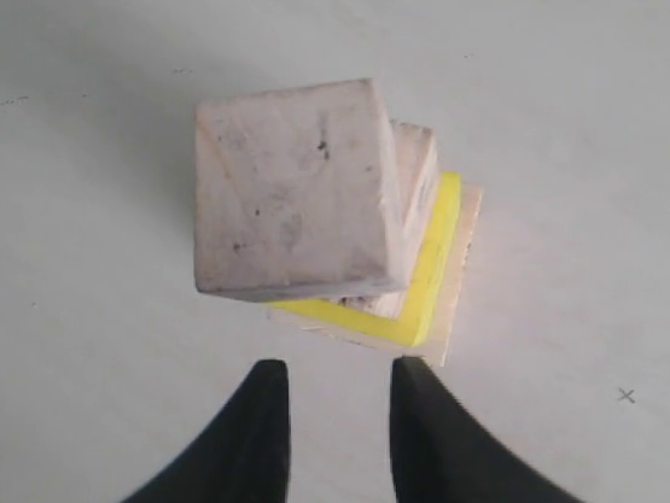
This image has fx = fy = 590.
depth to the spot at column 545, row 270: 325 mm
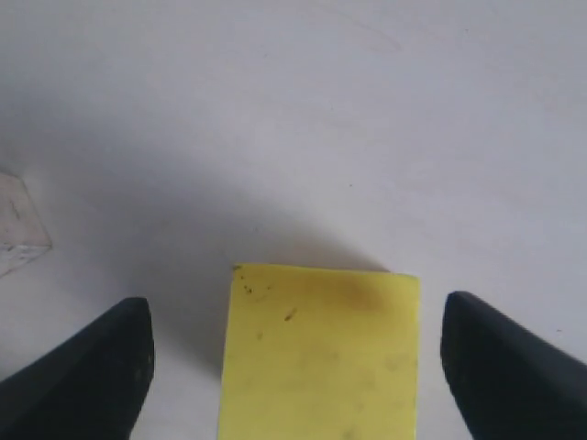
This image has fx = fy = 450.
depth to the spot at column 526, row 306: 192 mm
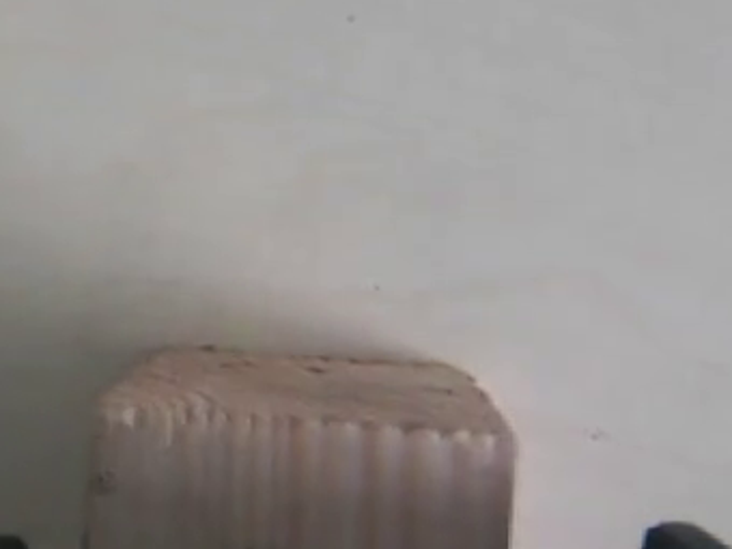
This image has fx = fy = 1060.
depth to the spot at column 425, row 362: 170 mm
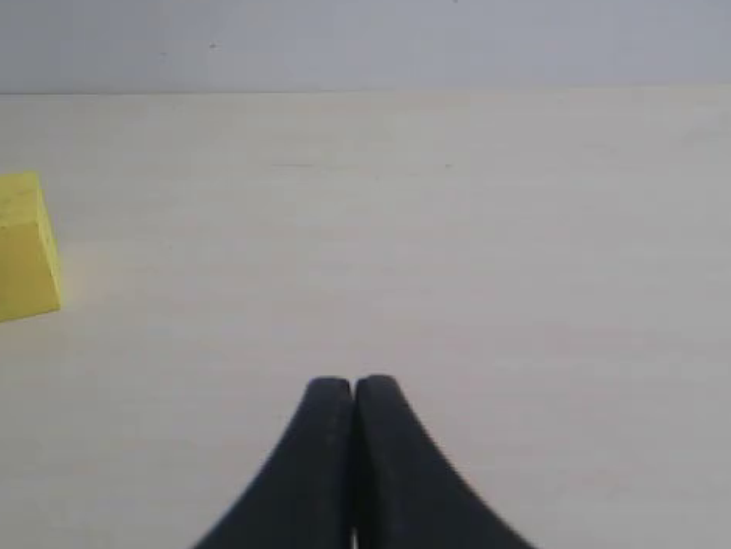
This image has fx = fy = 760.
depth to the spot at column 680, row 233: 496 mm
